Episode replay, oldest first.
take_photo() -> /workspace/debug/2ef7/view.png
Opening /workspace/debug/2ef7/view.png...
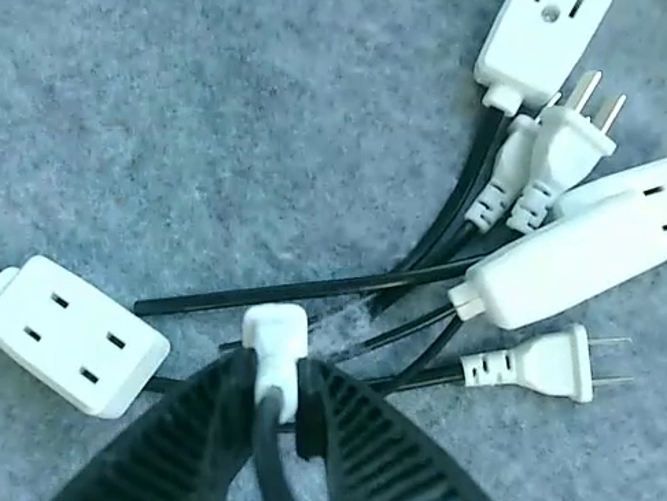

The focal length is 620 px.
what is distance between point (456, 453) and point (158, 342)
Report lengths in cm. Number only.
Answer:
9.9
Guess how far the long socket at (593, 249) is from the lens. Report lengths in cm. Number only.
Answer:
17.6
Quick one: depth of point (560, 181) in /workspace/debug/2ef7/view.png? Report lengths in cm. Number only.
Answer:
18.8
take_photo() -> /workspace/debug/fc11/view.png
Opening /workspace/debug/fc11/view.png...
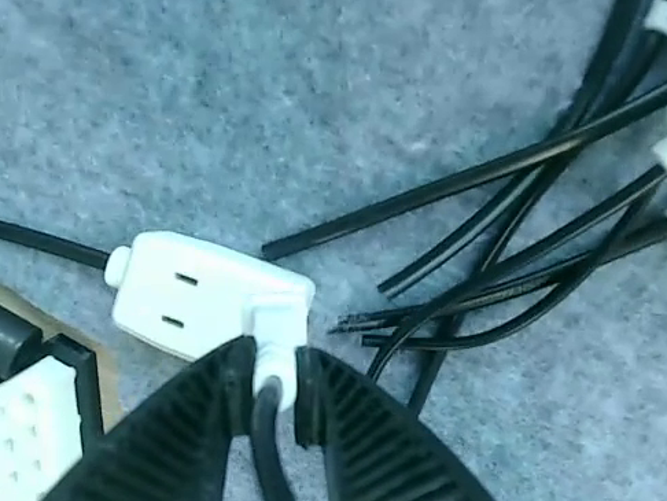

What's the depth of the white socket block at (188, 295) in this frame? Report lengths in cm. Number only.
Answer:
16.1
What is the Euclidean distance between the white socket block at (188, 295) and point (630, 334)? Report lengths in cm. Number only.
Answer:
11.9
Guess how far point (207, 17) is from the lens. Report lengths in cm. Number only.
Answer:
16.2
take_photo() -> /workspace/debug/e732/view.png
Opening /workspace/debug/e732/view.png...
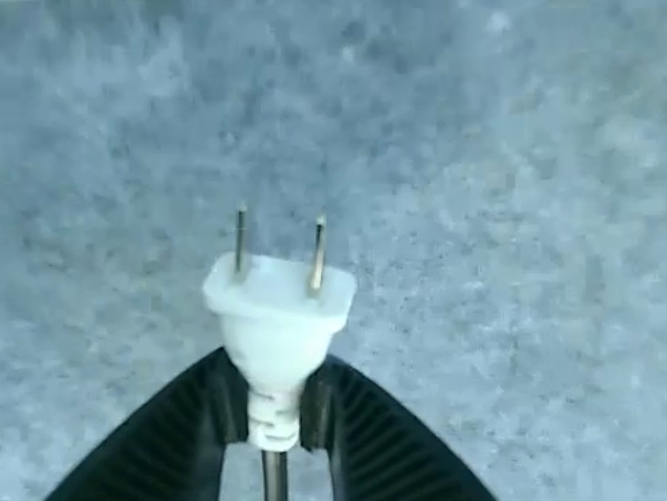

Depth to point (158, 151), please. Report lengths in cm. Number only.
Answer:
13.0
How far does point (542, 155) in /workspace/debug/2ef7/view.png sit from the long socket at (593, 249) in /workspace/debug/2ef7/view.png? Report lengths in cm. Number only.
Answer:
3.3
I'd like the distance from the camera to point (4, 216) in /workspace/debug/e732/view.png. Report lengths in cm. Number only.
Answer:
13.7
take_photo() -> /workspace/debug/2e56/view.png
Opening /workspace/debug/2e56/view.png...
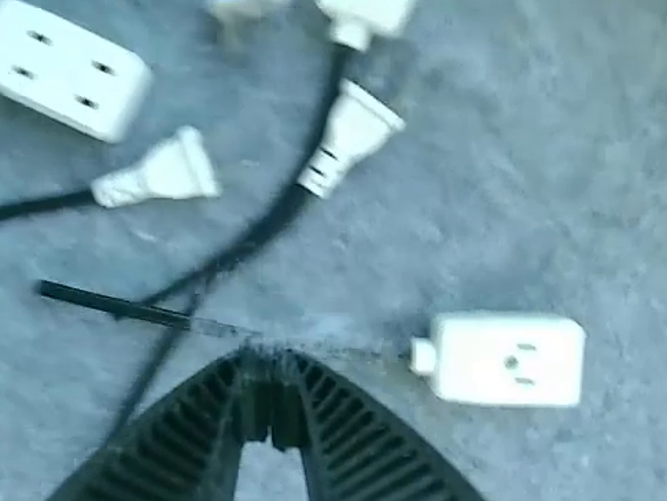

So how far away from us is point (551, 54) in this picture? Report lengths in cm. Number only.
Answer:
23.0
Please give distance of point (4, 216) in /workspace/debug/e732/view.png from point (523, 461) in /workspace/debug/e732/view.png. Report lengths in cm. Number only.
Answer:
14.0
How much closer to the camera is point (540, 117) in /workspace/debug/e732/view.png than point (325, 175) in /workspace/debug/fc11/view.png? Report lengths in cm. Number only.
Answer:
4.4
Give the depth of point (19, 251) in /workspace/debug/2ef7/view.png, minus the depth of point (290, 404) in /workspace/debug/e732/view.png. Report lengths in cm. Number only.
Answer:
8.0
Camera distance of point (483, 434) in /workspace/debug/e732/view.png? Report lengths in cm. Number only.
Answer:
15.8
